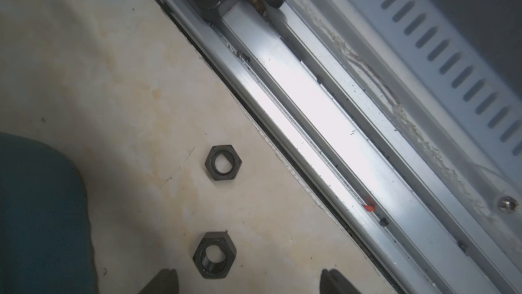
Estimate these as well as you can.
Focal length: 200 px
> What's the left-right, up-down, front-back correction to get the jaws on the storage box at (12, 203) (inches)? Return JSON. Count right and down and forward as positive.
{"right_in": -3.8, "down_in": -1.4, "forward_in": 0.2}
